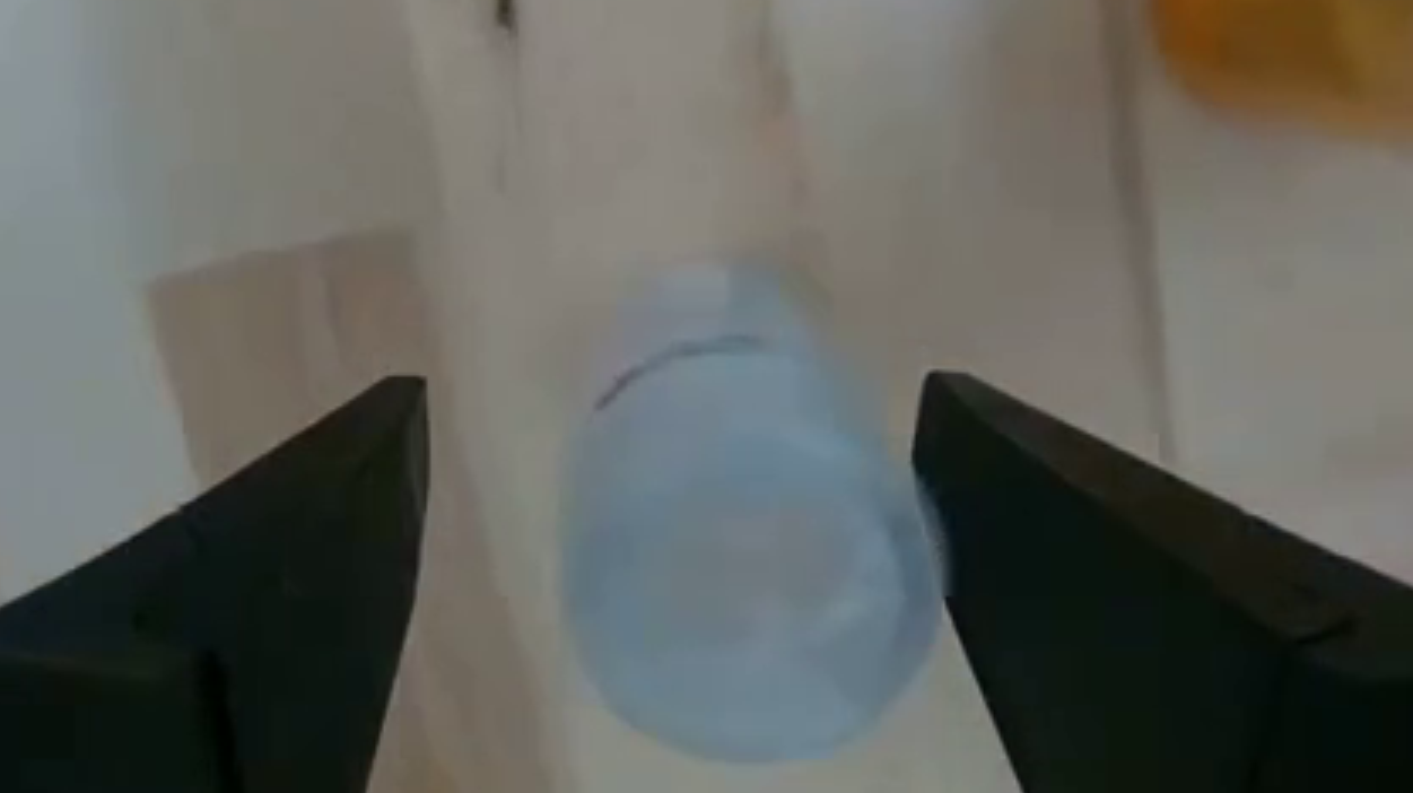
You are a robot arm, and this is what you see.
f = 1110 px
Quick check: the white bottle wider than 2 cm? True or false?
true
